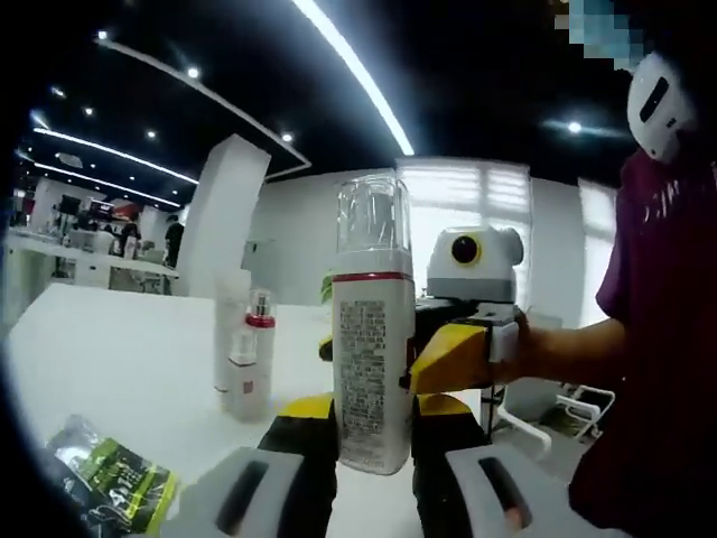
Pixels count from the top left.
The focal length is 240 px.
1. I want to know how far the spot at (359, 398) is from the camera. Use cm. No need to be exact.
~8cm.
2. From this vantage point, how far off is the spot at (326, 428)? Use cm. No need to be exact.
~8cm.
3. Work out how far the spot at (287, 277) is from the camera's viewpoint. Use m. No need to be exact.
~3.12m.
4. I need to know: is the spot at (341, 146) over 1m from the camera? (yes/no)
Yes.
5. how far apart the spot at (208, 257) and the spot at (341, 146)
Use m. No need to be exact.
~2.13m.
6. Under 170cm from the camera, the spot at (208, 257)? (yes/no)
No.
